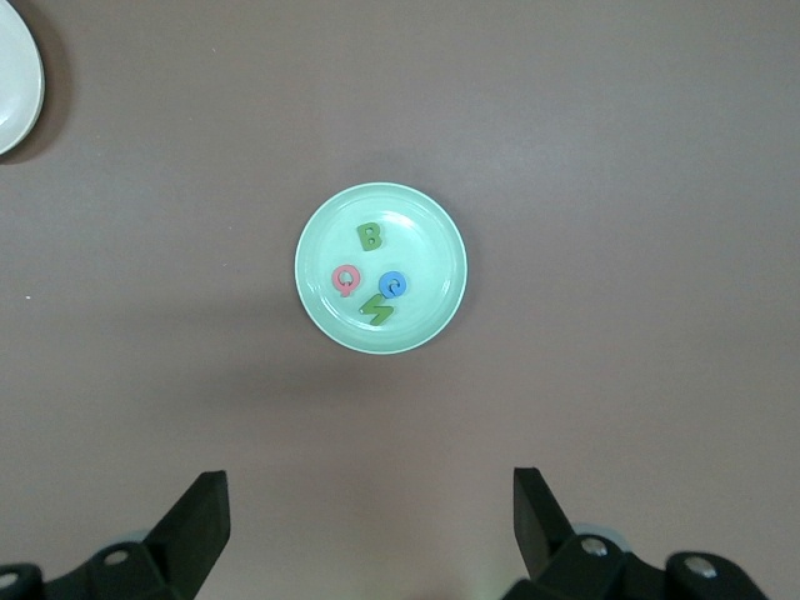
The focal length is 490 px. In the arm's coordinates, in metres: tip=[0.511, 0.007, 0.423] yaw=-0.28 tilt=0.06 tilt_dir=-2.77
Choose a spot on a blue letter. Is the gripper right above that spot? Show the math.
Blue letter: pixel (390, 285)
Where the gripper would land: (407, 297)
Error right in the image ≈ -0.020 m
Error up in the image ≈ 0.016 m
Image right, in the arm's axes = (cos(yaw), sin(yaw)) = (cos(-0.28), sin(-0.28)) = (0.961, -0.276)
Image up, in the arm's axes = (-sin(yaw), cos(yaw)) = (0.276, 0.961)
Move = error right × image right + error up × image up = -0.020 × (0.961, -0.276) + 0.016 × (0.276, 0.961) = (-0.015, 0.021) m
Target = tip + move = (0.511, 0.007) + (-0.015, 0.021) = (0.496, 0.028) m
Distance to move = √((-0.015)² + 0.021²) = 0.026 m
Lined up (within 0.02 m)? 0.026 ≥ 0.02, so no
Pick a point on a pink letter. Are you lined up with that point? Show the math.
Pink letter: pixel (346, 279)
Where the gripper would land: (407, 297)
Error right in the image ≈ -0.072 m
Error up in the image ≈ 0.024 m
Image right, in the arm's axes = (cos(yaw), sin(yaw)) = (cos(-0.28), sin(-0.28)) = (0.961, -0.276)
Image up, in the arm's axes = (-sin(yaw), cos(yaw)) = (0.276, 0.961)
Move = error right × image right + error up × image up = -0.072 × (0.961, -0.276) + 0.024 × (0.276, 0.961) = (-0.063, 0.043) m
Target = tip + move = (0.511, 0.007) + (-0.063, 0.043) = (0.448, 0.050) m
Distance to move = √((-0.063)² + 0.043²) = 0.076 m
Lined up (within 0.02 m)? 0.076 ≥ 0.02, so no
